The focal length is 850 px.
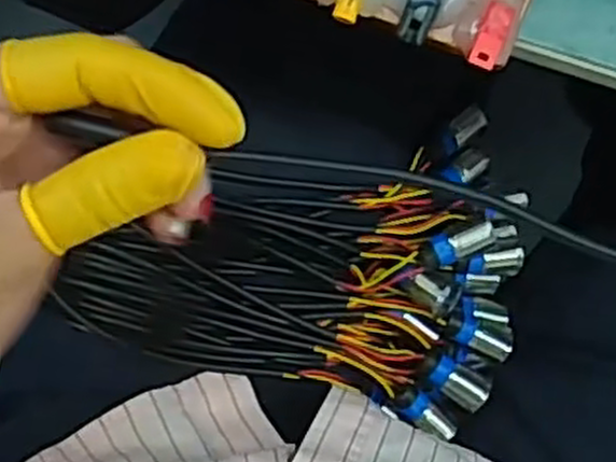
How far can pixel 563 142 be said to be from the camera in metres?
0.558

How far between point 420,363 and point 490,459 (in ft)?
0.197

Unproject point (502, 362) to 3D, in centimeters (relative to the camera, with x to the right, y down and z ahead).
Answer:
(9.8, 6.6, 42.3)

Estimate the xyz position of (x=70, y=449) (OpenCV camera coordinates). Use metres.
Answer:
(-0.108, 0.099, 0.383)

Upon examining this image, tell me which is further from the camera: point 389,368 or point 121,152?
point 389,368

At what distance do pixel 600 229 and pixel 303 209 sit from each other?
0.188 metres

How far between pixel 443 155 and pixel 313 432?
0.151 meters

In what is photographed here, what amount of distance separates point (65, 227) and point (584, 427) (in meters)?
0.281

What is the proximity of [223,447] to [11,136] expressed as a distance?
0.194 metres

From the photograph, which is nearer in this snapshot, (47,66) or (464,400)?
(47,66)

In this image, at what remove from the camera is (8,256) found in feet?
0.739

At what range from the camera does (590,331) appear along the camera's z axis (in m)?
0.411

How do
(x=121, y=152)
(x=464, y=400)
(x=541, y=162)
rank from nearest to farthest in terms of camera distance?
(x=121, y=152) → (x=464, y=400) → (x=541, y=162)

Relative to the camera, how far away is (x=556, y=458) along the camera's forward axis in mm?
407

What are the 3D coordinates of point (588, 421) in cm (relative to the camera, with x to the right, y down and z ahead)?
(13.6, 9.2, 40.3)

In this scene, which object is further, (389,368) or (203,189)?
(389,368)

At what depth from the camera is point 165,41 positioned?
44.8cm

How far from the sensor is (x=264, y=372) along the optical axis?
15.79 inches

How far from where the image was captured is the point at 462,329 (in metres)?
0.415

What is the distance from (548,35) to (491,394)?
21.3cm

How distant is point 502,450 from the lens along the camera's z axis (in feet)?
1.358

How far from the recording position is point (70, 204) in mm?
228

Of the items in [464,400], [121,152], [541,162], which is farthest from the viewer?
[541,162]
